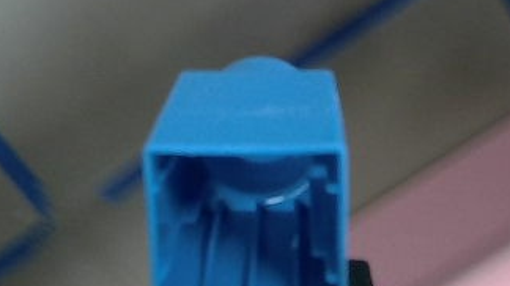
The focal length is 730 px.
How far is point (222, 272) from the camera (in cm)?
14.0
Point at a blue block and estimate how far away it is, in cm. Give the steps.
Location: (246, 146)
Opposite edges: (149, 218), (346, 203)
Size in the image = sqrt((346 - 149)**2 + (218 - 203)**2) = 198 px
True size ~ 3.6 cm
Depth = focal length * true size / size in the image = 730 * 3.6 / 198 = 13.3 cm
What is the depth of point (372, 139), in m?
0.361
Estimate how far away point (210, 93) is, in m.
0.155
